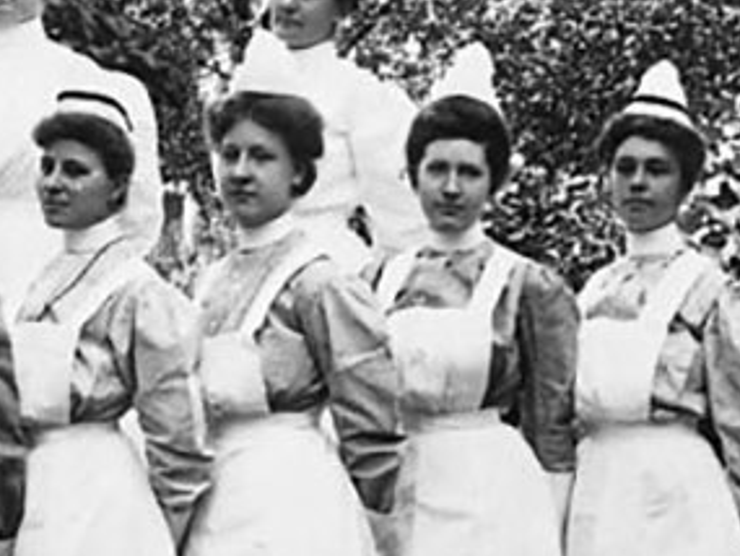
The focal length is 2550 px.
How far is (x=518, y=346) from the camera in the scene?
5.95m

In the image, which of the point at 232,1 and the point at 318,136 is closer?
the point at 318,136

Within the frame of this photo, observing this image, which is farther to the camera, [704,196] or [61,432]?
[704,196]

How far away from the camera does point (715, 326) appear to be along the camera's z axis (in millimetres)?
6089

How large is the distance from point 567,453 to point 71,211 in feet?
4.51

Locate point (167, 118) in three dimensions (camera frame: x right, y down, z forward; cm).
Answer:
(-124, -98, 1561)

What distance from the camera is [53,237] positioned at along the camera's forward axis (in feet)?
21.0

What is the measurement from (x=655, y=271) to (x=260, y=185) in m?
1.06

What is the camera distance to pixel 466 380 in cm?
580

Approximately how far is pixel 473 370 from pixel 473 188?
18.1 inches

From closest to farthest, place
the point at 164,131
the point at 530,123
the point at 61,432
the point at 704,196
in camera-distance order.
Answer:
the point at 61,432
the point at 704,196
the point at 164,131
the point at 530,123

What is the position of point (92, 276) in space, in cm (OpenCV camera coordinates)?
(-60, 0, 547)

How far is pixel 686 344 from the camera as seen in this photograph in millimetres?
6058

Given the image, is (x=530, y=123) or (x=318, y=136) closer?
(x=318, y=136)

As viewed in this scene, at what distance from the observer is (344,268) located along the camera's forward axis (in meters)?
5.98

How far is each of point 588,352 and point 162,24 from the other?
40.1 ft

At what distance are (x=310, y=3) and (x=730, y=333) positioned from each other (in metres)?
1.63

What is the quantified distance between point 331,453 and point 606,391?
2.48 feet

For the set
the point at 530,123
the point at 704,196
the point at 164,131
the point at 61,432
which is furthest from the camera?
the point at 530,123

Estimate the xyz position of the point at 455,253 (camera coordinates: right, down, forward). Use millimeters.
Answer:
(201, -58, 6004)

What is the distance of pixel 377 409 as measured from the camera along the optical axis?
18.4ft

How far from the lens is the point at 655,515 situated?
5991mm

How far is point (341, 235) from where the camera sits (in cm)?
671
